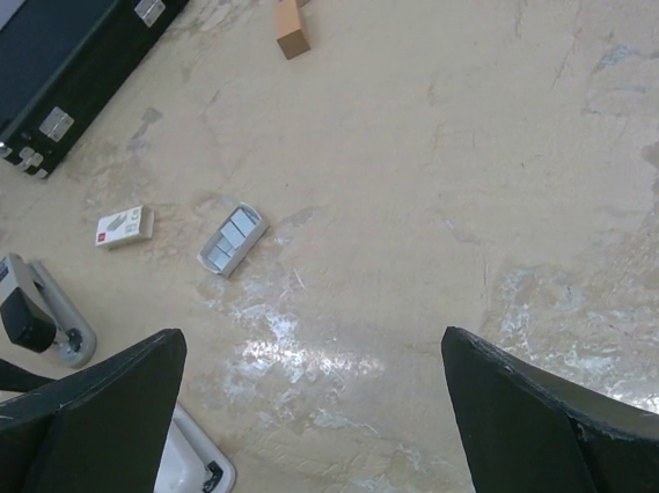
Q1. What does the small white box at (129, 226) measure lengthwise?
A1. approximately 5.6 cm

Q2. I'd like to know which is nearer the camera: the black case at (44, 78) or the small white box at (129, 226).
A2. the small white box

